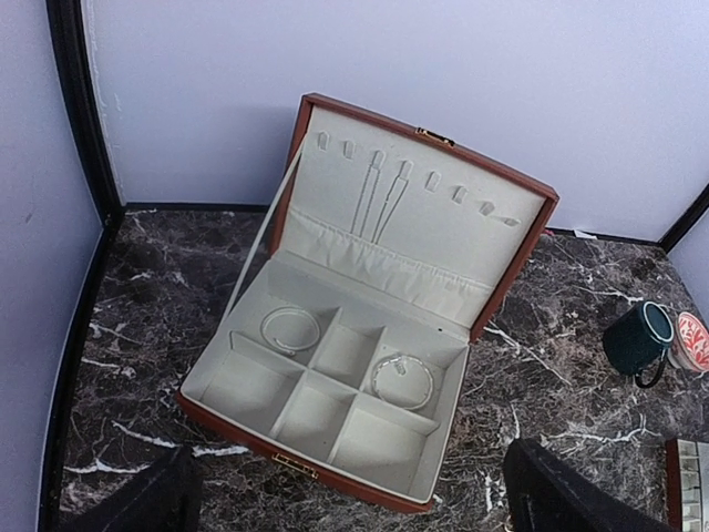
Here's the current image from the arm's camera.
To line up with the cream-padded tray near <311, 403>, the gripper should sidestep left.
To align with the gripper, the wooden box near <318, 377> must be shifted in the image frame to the right.
